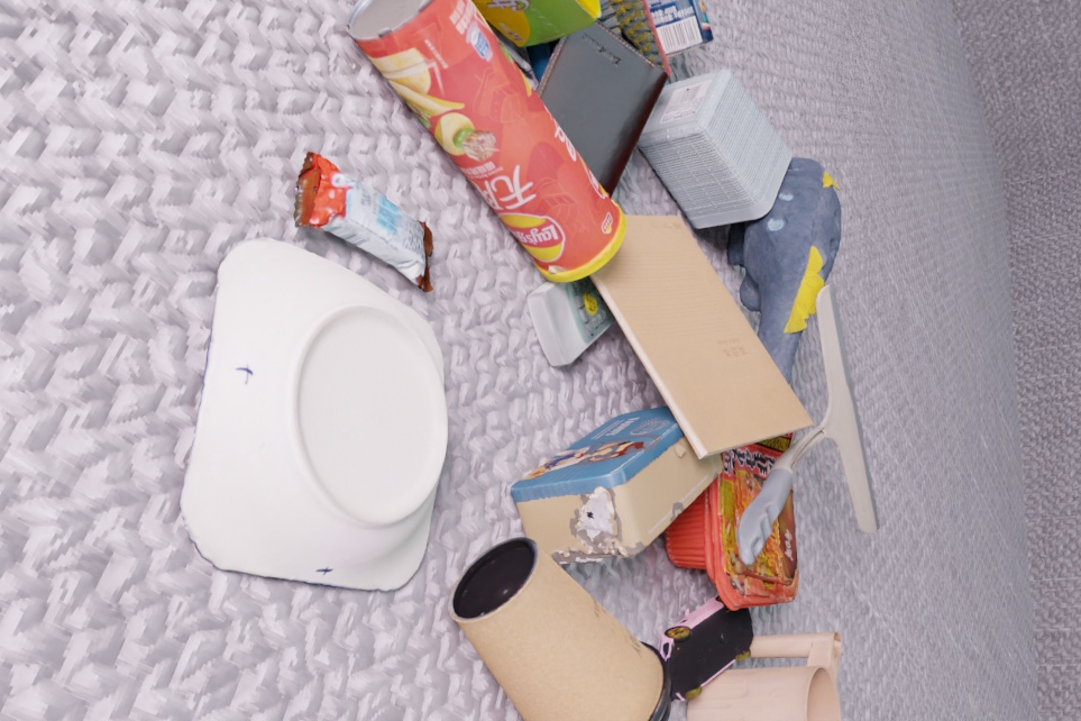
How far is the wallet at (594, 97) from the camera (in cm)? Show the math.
Edges: (658, 65), (601, 184)
Actual span ≈ 9.6 cm
Span in pixels = √((658 − 601)² + (184 − 65)²) = 132 px
Focal length ≈ 1030 px
Distance = focal length × actual span / span in pixels = 1030 × 9.6 / 132 = 74.9 cm
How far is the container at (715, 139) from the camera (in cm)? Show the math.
Edges: (669, 84), (762, 217)
Actual span ≈ 14.6 cm
Span in pixels = √((762 − 669)² + (217 − 84)²) = 162 px
Distance = focal length × actual span / span in pixels = 1030 × 14.6 / 162 = 92.8 cm
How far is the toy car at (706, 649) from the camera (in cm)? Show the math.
Edges: (667, 675), (749, 612)
Actual span ≈ 8.3 cm
Span in pixels = √((749 − 667)² + (675 − 612)²) = 103 px
Distance = focal length × actual span / span in pixels = 1030 × 8.3 / 103 = 83.0 cm
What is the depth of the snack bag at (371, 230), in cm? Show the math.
Edges: (297, 183), (432, 253)
Actual span ≈ 8.3 cm
Span in pixels = √((432 − 297)² + (253 − 183)²) = 152 px
Distance = focal length × actual span / span in pixels = 1030 × 8.3 / 152 = 56.2 cm
